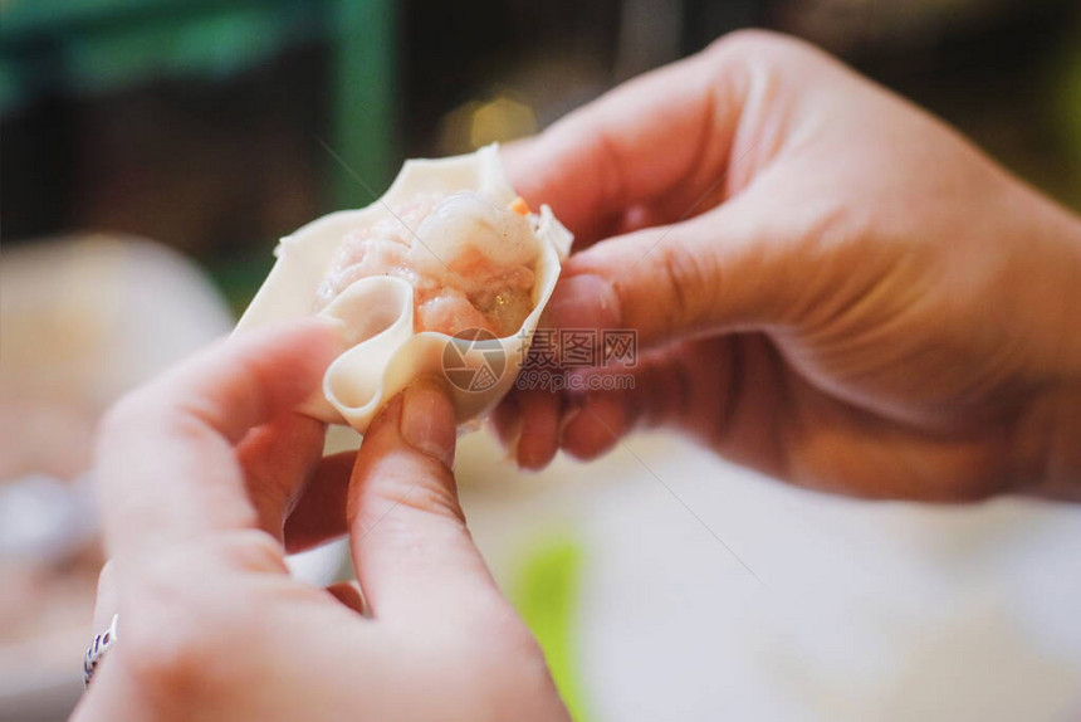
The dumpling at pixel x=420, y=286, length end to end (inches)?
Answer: 2.4 inches
